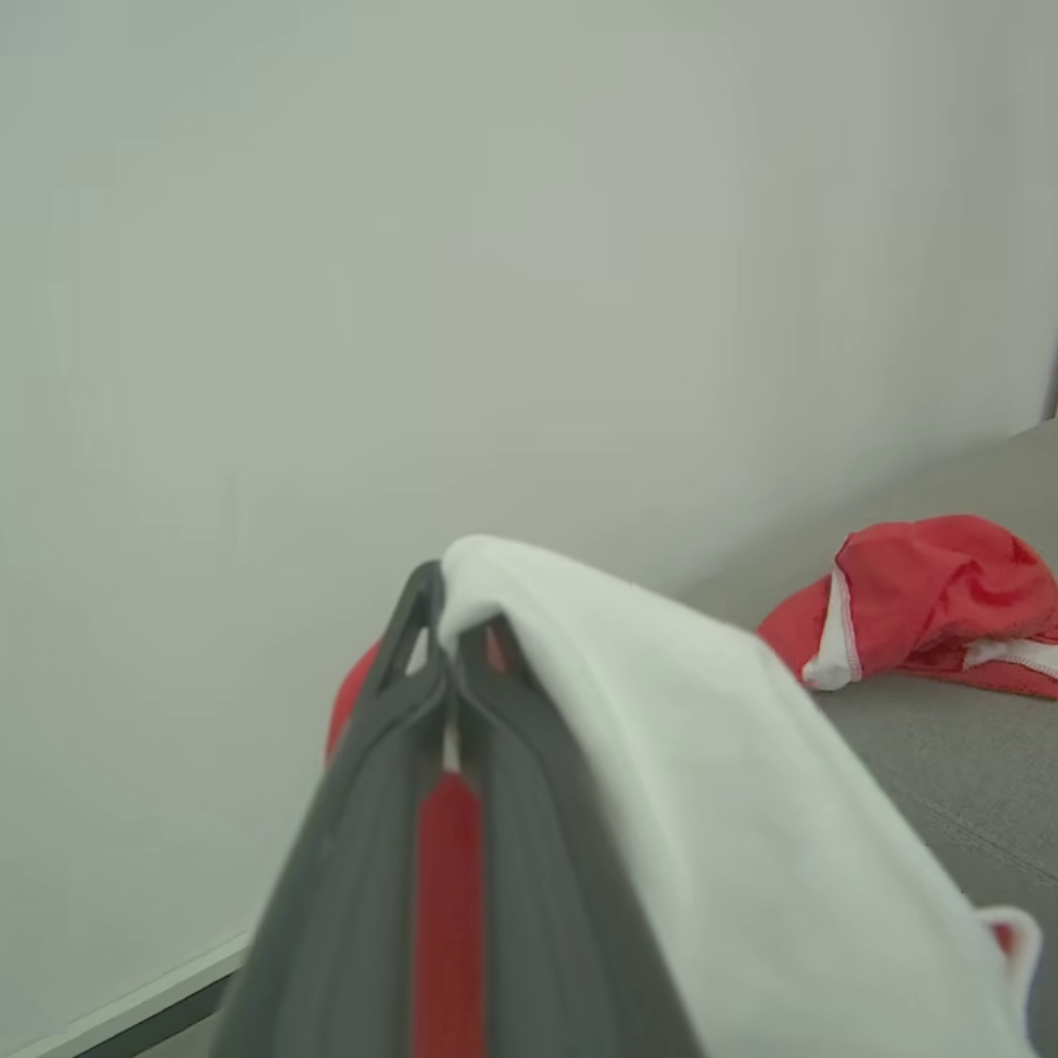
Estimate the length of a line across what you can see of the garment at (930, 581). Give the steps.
Physical size ≈ 11.3 cm
Endpoints: (927, 676), (933, 519)
Size in pixels = sqrt((933 - 927)^2 + (676 - 519)^2) = 157 px
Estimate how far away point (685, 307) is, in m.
0.73
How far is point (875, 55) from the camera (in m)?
0.75
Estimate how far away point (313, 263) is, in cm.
51.6
